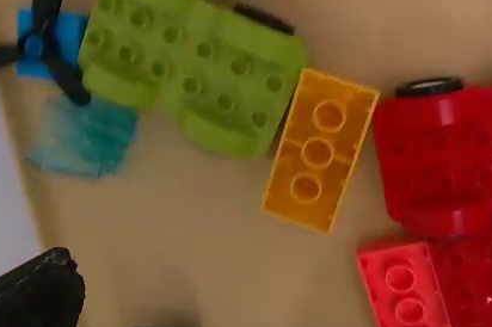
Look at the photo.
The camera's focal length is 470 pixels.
Would the tan tray at pixel x=207, y=228 remain out ahead of the end effector after it moves 5 centimetres forward?

Yep.

lateral offset of the tan tray at pixel x=207, y=228 from the gripper fingers in centimetres?

4.7 to the left

